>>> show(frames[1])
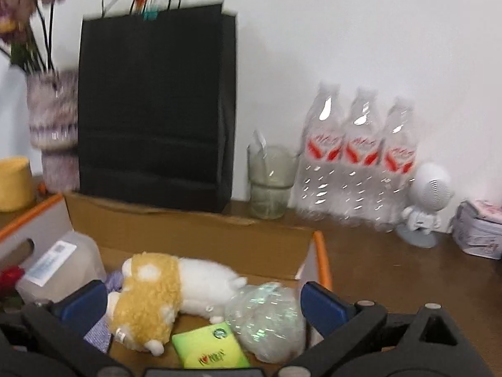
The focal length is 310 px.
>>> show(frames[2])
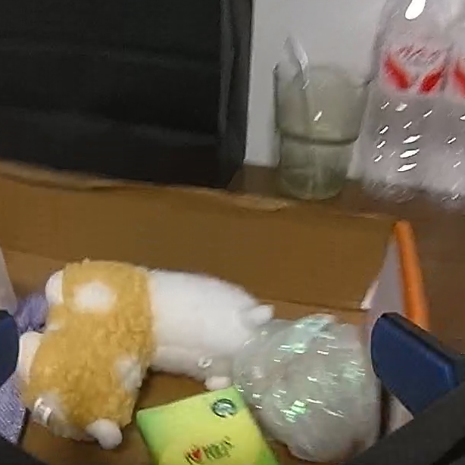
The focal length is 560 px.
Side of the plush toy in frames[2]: left.
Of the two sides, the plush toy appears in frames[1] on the left.
